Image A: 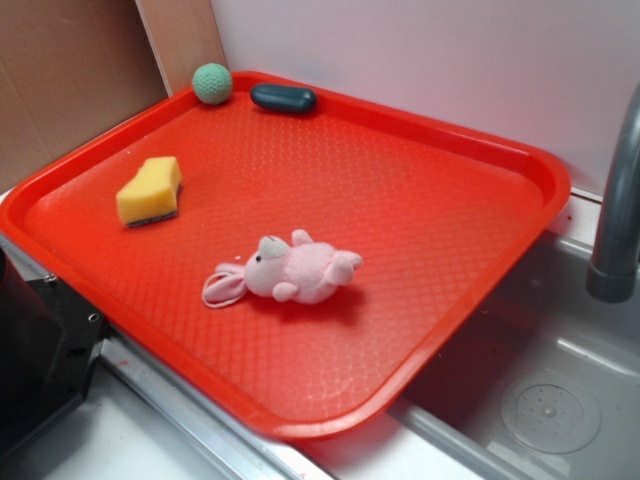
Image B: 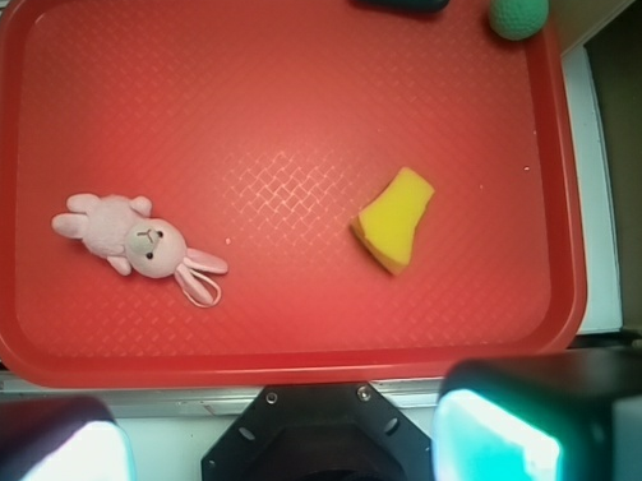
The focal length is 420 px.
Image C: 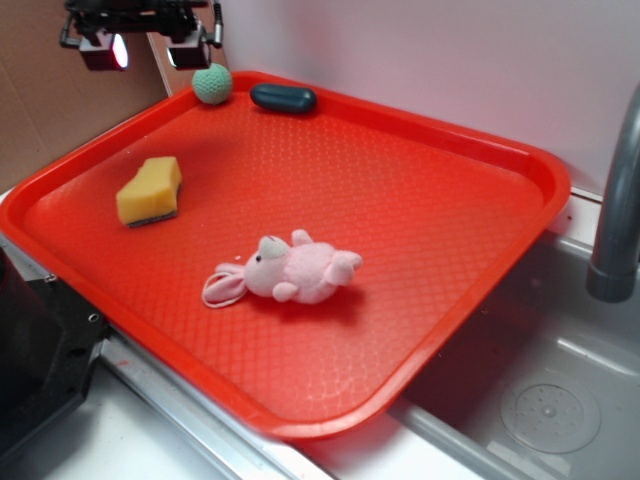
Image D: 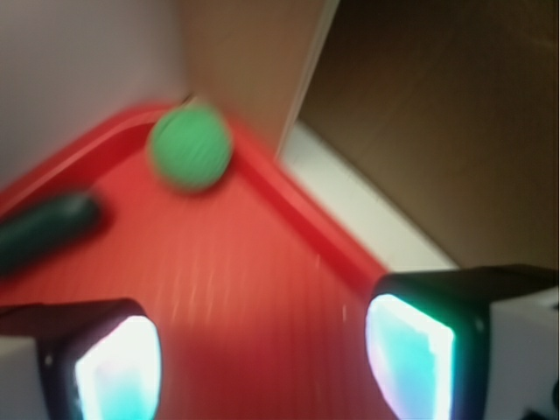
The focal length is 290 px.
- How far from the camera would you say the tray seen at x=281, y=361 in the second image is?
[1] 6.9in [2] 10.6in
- 2
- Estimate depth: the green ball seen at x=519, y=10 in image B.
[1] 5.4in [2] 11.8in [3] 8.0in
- 2
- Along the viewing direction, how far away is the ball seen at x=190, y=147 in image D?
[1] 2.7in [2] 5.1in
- 2
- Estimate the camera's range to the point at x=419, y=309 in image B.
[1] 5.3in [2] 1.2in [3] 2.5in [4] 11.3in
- 4
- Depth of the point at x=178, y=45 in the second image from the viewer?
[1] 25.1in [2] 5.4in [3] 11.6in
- 3
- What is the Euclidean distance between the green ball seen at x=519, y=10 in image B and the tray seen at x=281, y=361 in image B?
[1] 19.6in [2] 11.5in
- 2
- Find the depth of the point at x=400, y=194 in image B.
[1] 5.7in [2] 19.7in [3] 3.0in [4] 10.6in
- 4
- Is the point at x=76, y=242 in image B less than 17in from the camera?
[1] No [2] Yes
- 2
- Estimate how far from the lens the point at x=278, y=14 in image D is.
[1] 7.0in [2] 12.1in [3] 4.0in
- 3
